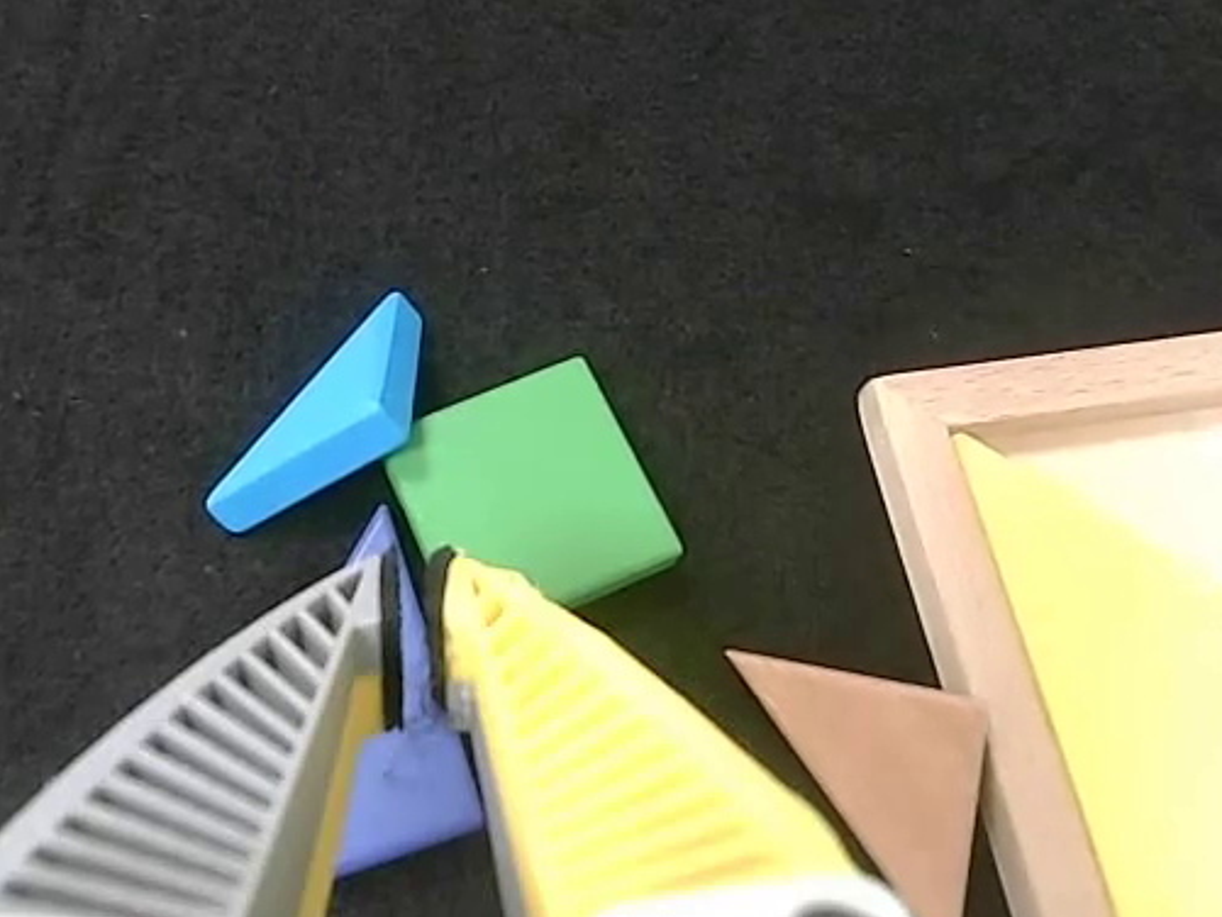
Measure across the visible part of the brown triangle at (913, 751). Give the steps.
Physical size ≈ 2.5 cm
Opposite edges: (835, 807), (979, 706)
Apparent size = √((979 − 835)² + (807 − 706)²) = 176 px
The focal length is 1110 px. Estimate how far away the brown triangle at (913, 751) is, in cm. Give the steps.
Distance = focal length × physical size ÷ apparent size = 1110 × 2.5 ÷ 176 = 15.8 cm
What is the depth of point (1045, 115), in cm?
20.6
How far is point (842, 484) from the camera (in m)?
0.178
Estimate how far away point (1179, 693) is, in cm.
16.2
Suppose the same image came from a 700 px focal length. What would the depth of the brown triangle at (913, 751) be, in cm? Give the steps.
Distance = focal length × physical size ÷ apparent size = 700 × 2.5 ÷ 176 = 9.9 cm
